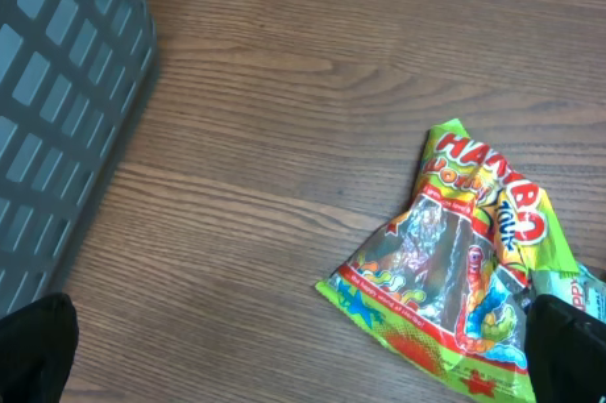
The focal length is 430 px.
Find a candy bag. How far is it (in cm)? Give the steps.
Position in the image: (430, 286)
Endpoints: (411, 360), (538, 188)
Apparent span = √((538 − 411)² + (360 − 188)²) = 214 px
True span ≈ 13.4 cm
Distance = focal length × true span ÷ apparent span = 430 × 13.4 ÷ 214 = 26.9 cm
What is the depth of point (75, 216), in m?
0.291
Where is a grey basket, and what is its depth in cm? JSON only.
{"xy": [13, 36], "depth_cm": 19.7}
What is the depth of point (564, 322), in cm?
7.3
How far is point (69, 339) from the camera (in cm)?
8.4
